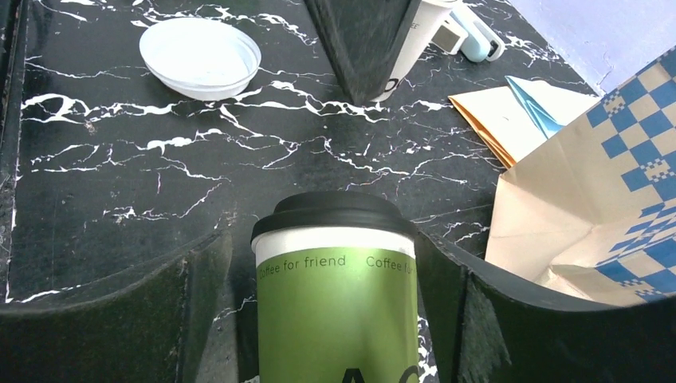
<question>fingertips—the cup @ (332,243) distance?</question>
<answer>Looks like 0.008 meters.</answer>
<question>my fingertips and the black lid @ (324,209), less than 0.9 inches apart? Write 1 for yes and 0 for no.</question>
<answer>1</answer>
